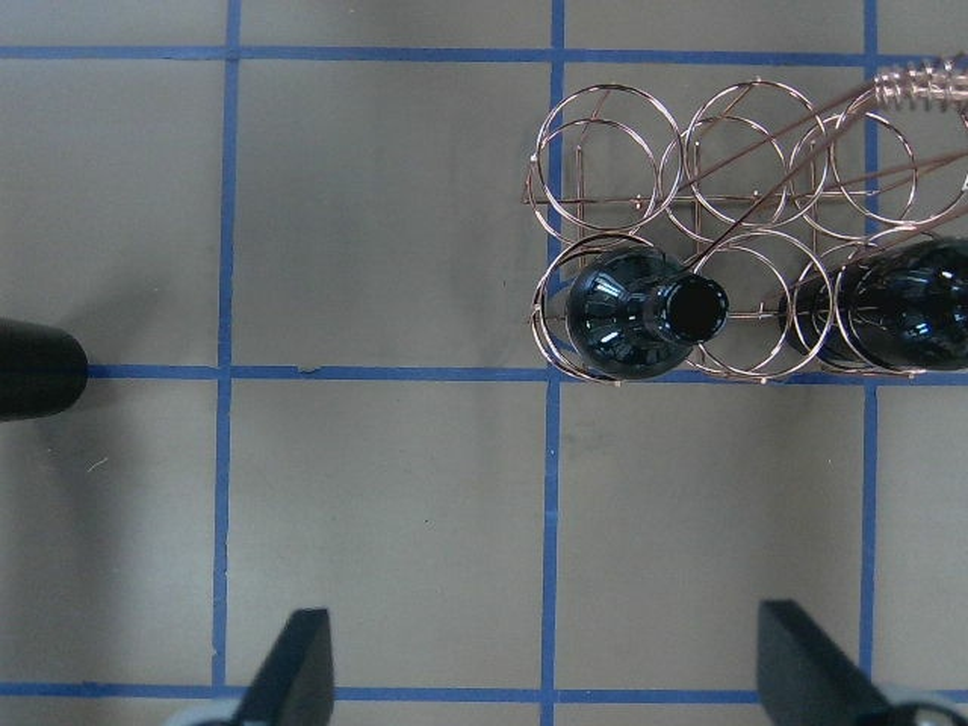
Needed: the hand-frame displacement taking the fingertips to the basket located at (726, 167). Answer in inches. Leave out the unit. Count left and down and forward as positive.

-6.6, -6.7, 15.0

